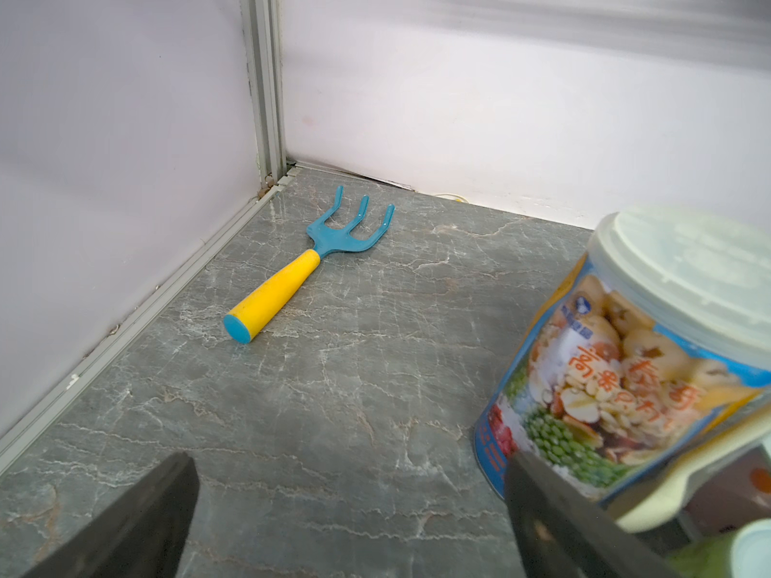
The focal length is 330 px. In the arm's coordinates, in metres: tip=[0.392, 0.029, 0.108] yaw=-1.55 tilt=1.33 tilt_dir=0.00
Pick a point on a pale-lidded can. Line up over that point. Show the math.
Pale-lidded can: at (630, 380)
Going straight down, the gripper lands at: (333, 557)
Gap right in the image ~ 0.094 m
Gap up in the image ~ 0.023 m
Image right, in the arm's axes = (cos(yaw), sin(yaw)) = (cos(-1.55), sin(-1.55)) = (0.021, -1.000)
Image up, in the arm's axes = (-sin(yaw), cos(yaw)) = (1.000, 0.021)
Move = gap right * image right + gap up * image up = 0.094 * (0.021, -1.000) + 0.023 * (1.000, 0.021) = (0.025, -0.094) m
New position = tip + move = (0.392, 0.029) + (0.025, -0.094) = (0.417, -0.065) m
Distance to move = sqrt(0.025**2 + (-0.094)**2) = 0.097 m
Lined up already (within 0.02 m)? 0.097 >= 0.02, so no
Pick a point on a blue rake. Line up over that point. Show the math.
Blue rake: at (304, 264)
Going straight down, the gripper lands at: (333, 557)
Gap right in the image ~ -0.031 m
Gap up in the image ~ 0.190 m
Image right, in the arm's axes = (cos(yaw), sin(yaw)) = (cos(-1.55), sin(-1.55)) = (0.021, -1.000)
Image up, in the arm's axes = (-sin(yaw), cos(yaw)) = (1.000, 0.021)
Move = gap right * image right + gap up * image up = -0.031 * (0.021, -1.000) + 0.190 * (1.000, 0.021) = (0.189, 0.035) m
New position = tip + move = (0.392, 0.029) + (0.189, 0.035) = (0.581, 0.064) m
Distance to move = sqrt(0.189**2 + 0.035**2) = 0.192 m
Lined up already (within 0.02 m)? 0.192 >= 0.02, so no
